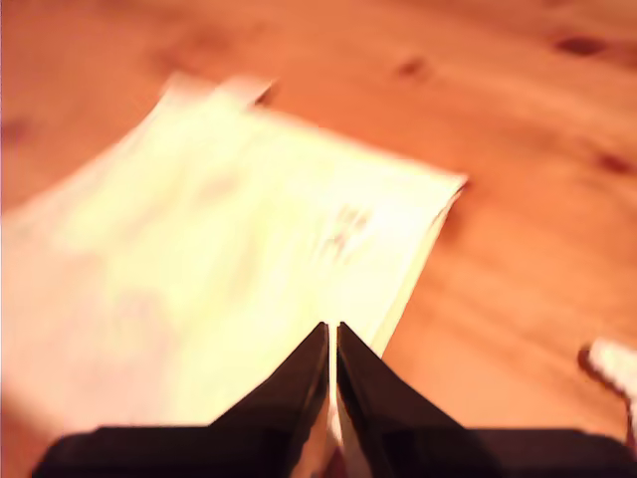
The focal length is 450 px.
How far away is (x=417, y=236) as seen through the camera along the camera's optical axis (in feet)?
0.914

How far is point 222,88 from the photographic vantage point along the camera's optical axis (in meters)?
0.376

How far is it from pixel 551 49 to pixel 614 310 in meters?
0.240

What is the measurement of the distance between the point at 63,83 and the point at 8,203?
0.446ft

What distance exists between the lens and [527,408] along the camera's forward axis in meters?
0.217

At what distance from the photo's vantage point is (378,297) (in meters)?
0.256

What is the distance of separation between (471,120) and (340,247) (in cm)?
14.7

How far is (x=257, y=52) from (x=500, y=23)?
0.217m

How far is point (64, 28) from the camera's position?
447 mm

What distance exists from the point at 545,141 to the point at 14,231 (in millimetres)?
364

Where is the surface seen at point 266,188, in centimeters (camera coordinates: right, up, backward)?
(-4.0, 3.4, -30.8)

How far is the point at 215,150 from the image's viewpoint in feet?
1.091

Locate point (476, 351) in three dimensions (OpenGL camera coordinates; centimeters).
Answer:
(7.8, -5.8, -23.5)

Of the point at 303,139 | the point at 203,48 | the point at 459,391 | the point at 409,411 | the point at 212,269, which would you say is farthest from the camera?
the point at 203,48

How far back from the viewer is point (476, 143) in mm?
321

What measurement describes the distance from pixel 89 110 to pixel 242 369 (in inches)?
10.40

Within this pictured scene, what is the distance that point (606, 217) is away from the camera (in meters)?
0.278

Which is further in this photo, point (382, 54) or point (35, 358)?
point (382, 54)

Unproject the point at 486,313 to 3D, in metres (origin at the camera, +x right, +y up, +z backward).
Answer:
(0.088, -0.040, -0.246)

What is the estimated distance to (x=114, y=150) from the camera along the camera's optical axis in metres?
0.339

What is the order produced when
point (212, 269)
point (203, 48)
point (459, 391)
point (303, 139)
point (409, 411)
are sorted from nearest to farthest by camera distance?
1. point (409, 411)
2. point (459, 391)
3. point (212, 269)
4. point (303, 139)
5. point (203, 48)

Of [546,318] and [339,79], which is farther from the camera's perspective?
[339,79]

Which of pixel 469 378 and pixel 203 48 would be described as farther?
pixel 203 48
